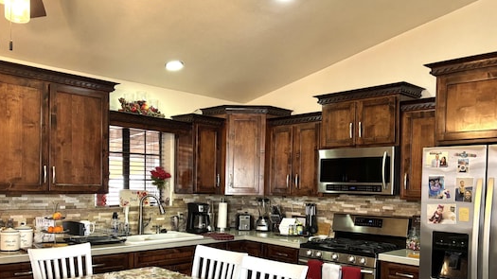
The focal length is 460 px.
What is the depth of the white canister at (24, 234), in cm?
346.5
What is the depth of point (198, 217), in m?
4.895
